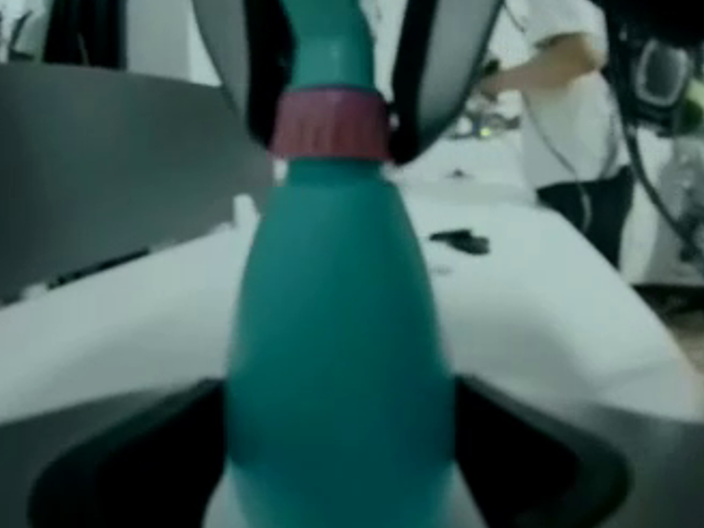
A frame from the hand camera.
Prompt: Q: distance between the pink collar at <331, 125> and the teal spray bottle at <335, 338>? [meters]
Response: Looks like 0.045 m.

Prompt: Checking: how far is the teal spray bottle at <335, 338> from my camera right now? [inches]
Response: 2.5 in.

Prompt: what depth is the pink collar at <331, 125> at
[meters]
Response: 0.068 m, roughly.

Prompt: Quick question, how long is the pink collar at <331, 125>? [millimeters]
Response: That's around 26 mm.

